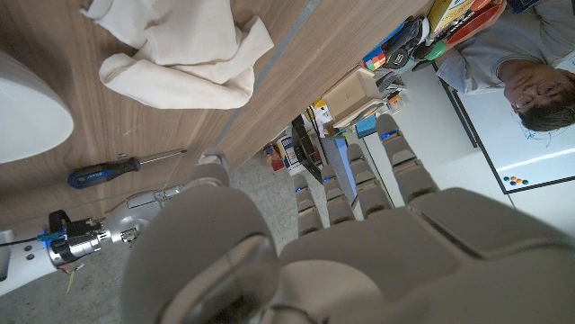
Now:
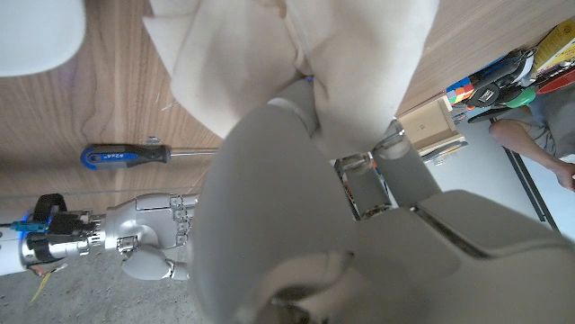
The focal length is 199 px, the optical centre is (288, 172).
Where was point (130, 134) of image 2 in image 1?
[103, 156]
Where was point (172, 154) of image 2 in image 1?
[142, 162]
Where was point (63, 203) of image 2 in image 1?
[67, 217]
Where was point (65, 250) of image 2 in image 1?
[82, 249]
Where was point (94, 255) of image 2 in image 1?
[97, 254]
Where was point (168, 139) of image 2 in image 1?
[134, 152]
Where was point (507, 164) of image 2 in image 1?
[447, 105]
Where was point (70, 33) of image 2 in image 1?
[65, 129]
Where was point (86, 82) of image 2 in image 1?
hidden
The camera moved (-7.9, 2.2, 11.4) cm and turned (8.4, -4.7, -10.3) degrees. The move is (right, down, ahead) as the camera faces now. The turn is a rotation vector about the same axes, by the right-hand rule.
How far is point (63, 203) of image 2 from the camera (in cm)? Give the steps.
Match in image 1: (67, 217)
Lens distortion: small
Corrected for the turn = (67, 217) rotated by (-8.4, 4.7, 10.3) degrees = (88, 206)
Shift in x = 88 - 63 = 25 px
Pixels from centre = 88 - 288 = -200 px
Depth = (focal length * move right - pixels from centre * move ahead) / shift = (199 * (-7.9) - (-200) * 11.4) / 25 = (-1572.1 - (-2280)) / 25 = 707.9 / 25 = 28.3 cm
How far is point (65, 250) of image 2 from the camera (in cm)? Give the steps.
Match in image 1: (82, 249)
Lens distortion: small, but non-square pixels can throw off triangulation
Depth by eye ~ 25.3 cm
